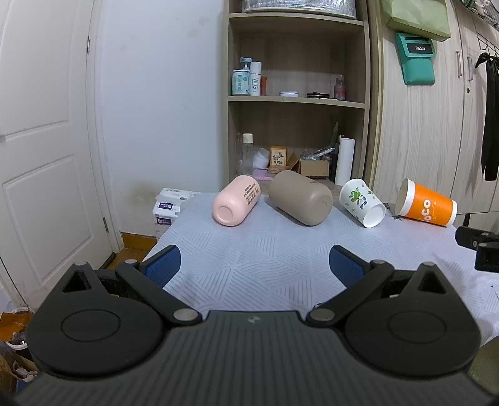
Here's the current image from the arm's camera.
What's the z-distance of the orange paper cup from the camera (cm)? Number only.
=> 37.4
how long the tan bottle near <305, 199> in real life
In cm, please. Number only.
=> 11.9
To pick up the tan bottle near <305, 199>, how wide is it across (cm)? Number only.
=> 7.2
